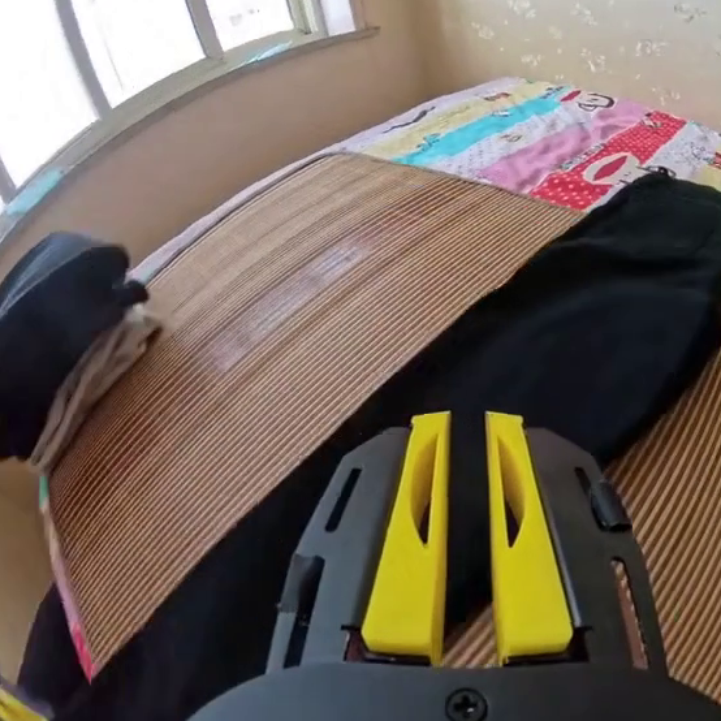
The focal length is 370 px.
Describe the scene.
A gripper with yellow fingers is held over a bed covered by a brown woven mat and colorful bedding. A long black garment is spread across the mat, and a dark item and a beige item sit at the left edge. A bright window and pale walls are behind the bed.
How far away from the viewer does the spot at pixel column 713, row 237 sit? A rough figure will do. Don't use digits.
Thirty-one centimetres.
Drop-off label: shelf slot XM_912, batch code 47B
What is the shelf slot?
XM_912
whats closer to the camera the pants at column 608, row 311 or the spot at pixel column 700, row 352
The spot at pixel column 700, row 352.
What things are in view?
Window, bed, woven mat, colorful bedding, black pants, dark and beige folded items, gripper
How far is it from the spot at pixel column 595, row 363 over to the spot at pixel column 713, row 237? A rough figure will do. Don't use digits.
Twenty-nine centimetres.
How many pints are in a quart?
There are two pints in a quart.
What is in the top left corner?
It is a window with bright light coming through.
